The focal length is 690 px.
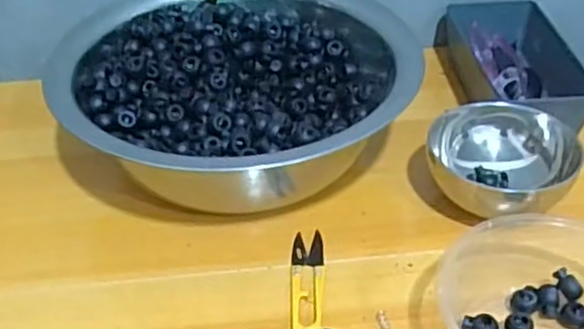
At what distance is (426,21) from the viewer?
73.0 centimetres

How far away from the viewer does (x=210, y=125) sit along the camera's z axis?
0.519 meters

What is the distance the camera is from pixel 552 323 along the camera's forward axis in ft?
1.504

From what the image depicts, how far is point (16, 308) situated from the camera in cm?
47.6

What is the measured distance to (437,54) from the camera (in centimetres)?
73.0

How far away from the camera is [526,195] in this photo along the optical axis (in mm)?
512

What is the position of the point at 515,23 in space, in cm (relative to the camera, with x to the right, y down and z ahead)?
(22.1, -13.8, 71.2)

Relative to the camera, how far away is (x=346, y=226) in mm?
534

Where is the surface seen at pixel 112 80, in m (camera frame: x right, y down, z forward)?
(-0.149, -0.068, 0.575)

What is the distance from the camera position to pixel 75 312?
47.0 cm

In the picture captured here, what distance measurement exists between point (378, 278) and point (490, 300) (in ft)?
0.253

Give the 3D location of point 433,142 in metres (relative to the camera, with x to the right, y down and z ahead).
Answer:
(0.107, -0.016, 0.537)

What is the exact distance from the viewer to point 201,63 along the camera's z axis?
22.57 inches
